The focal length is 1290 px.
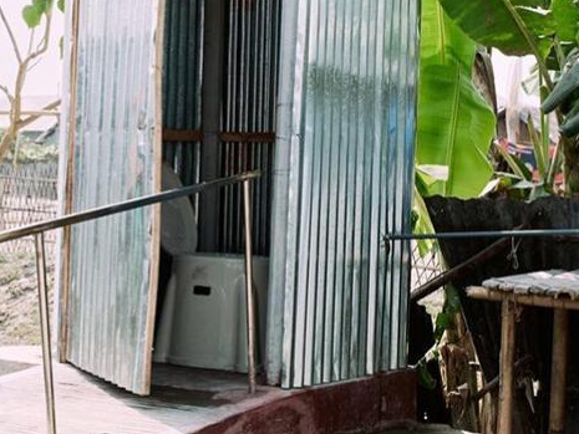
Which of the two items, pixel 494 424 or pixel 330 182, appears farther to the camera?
pixel 494 424

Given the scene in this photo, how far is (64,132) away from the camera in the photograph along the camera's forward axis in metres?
6.24

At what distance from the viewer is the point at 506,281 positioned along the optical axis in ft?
17.8

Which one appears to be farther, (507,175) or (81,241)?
(507,175)

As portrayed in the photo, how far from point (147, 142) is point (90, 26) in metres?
0.81

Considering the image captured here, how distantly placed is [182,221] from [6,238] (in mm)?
2616

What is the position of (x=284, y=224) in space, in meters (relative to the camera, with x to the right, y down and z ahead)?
(-0.03, 0.03, 5.97)

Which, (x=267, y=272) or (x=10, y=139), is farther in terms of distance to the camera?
(x=10, y=139)

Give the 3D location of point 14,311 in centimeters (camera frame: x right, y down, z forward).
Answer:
(-300, 103, 1386)

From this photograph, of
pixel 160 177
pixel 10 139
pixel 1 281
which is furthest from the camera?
pixel 1 281

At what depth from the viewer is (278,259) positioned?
6.04 meters

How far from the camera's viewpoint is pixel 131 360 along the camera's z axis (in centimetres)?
579

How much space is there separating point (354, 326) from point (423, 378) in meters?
0.90

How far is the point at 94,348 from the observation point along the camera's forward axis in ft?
20.0

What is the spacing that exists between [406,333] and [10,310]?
7.95 meters

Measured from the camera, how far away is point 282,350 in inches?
236

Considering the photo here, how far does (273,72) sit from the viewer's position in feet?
23.0

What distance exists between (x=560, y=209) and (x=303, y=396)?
5.06ft

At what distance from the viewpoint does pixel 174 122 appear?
6.91m

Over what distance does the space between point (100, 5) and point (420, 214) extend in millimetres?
2819

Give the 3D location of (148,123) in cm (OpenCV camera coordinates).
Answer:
(-62, -41, 566)

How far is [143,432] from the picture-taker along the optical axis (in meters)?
5.17

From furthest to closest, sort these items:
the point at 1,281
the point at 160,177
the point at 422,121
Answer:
1. the point at 1,281
2. the point at 422,121
3. the point at 160,177
